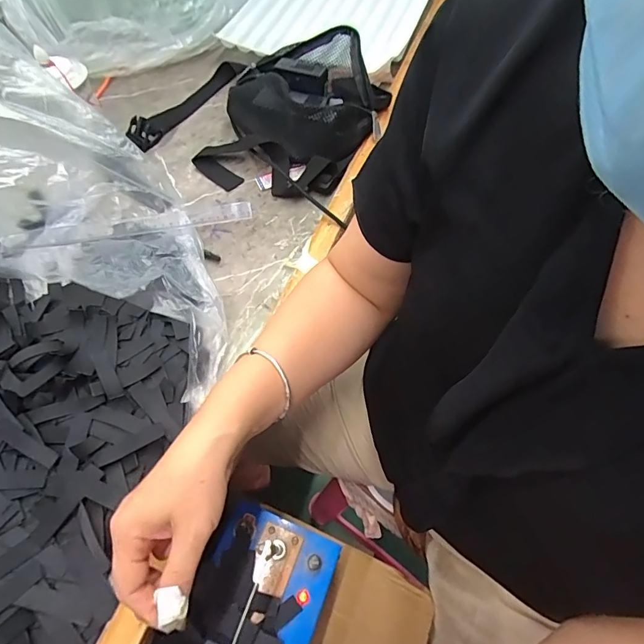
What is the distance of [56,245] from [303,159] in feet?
1.121

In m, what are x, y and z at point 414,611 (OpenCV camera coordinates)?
(0.109, 0.340, 0.509)

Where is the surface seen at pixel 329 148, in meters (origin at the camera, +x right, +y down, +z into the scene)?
(0.009, -0.244, 0.599)

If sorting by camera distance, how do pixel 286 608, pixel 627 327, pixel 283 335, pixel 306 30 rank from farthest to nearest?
pixel 306 30, pixel 286 608, pixel 283 335, pixel 627 327

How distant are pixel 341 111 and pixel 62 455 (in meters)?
0.524

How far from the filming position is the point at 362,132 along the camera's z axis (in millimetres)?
605

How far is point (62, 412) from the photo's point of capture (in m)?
0.406

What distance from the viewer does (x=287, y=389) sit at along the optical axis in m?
0.340

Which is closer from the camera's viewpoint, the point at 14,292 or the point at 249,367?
the point at 249,367

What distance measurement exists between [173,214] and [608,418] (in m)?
0.521

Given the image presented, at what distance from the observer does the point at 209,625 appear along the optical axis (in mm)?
374

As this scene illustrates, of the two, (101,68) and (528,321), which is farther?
(101,68)

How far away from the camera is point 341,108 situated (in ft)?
1.897

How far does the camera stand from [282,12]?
2.663 feet

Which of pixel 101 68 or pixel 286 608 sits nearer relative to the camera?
pixel 286 608

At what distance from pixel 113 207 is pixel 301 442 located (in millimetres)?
388

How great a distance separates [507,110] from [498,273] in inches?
3.19

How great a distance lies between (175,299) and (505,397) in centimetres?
34.2

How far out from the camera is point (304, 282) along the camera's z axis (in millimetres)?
391

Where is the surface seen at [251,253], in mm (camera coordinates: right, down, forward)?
(-90, -87, 534)

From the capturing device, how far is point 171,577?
10.70 inches

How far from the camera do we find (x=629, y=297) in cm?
19.2

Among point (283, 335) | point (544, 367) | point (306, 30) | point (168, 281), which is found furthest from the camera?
point (306, 30)
